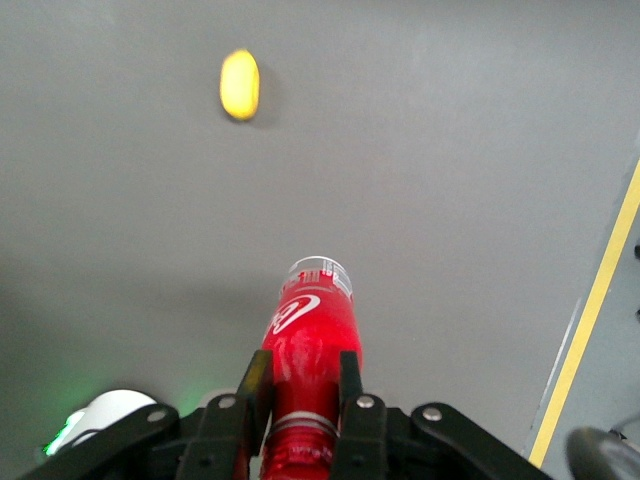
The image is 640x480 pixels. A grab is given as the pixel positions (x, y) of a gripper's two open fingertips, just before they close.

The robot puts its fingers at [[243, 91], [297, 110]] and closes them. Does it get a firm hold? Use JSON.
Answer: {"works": false, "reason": "finger_hits_object"}

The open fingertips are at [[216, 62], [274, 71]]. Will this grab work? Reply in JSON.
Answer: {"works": true}

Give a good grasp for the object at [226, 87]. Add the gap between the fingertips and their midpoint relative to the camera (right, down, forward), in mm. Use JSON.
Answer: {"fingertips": [[218, 88], [268, 88]], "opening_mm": 70, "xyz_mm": [-115, -215, 544]}

